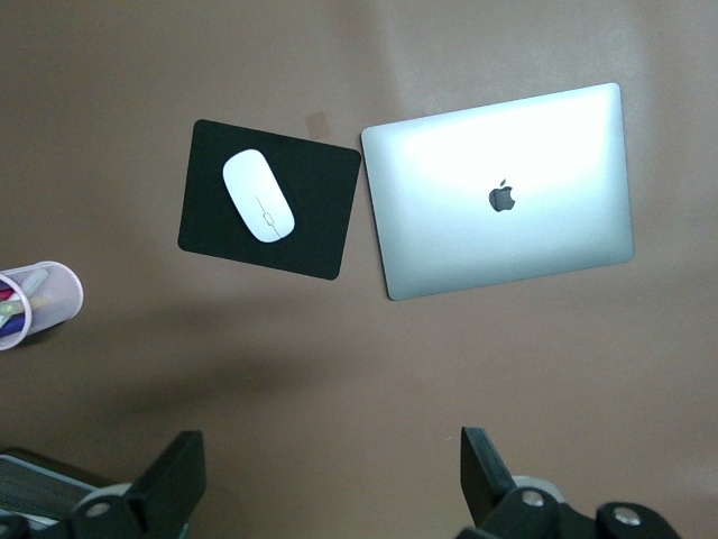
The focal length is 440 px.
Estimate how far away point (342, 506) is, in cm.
60.0
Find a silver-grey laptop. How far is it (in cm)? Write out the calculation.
Pixel: (505, 191)
Endpoints: (375, 214), (626, 170)
Span in pixels = sqrt((626 - 375)^2 + (214 - 170)^2) = 255 px
Physical span: about 30.1 cm
Depth = focal length * physical span / span in pixels = 440 * 30.1 / 255 = 51.9 cm
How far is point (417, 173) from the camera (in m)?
0.517
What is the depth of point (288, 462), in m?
0.592
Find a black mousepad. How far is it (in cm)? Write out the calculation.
Pixel: (315, 173)
Endpoints: (186, 183), (349, 215)
Span in pixels = sqrt((349 - 186)^2 + (215 - 183)^2) = 166 px
Physical span: about 20.5 cm
Depth = focal length * physical span / span in pixels = 440 * 20.5 / 166 = 54.3 cm
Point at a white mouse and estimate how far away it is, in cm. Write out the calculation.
Pixel: (265, 212)
Endpoints: (236, 154), (279, 239)
Span in pixels = sqrt((279 - 236)^2 + (239 - 154)^2) = 95 px
Physical span: about 11.2 cm
Depth = focal length * physical span / span in pixels = 440 * 11.2 / 95 = 51.9 cm
